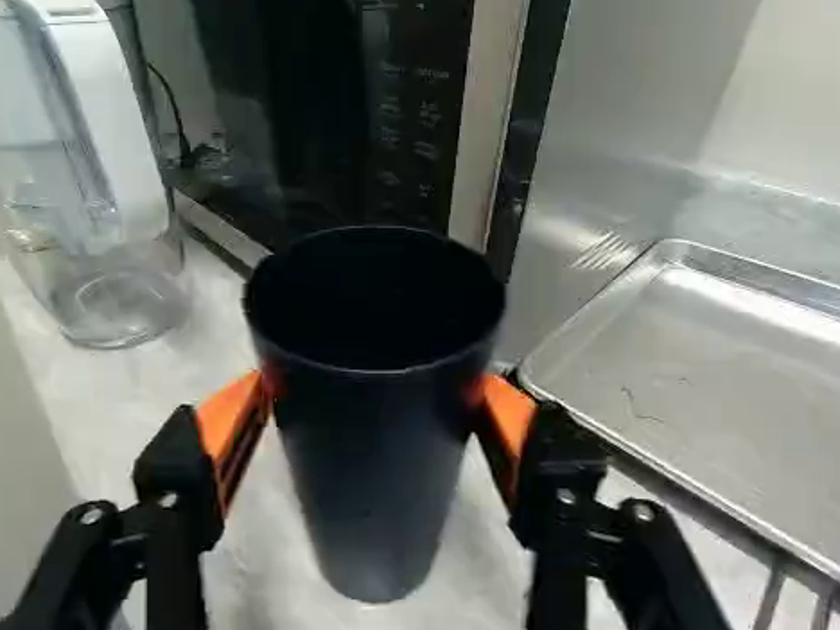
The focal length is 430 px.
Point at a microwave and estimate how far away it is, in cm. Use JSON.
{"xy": [331, 0], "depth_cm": 20.7}
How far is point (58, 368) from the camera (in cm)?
35.2
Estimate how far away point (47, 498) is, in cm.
84.4
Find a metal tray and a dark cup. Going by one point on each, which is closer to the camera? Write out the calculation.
Metal tray: at (761, 383), depth: about 32.7 cm
Dark cup: at (374, 320), depth: about 19.6 cm
Comparison: 19.6 < 32.7
Closer to the camera: dark cup
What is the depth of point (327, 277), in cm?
18.2
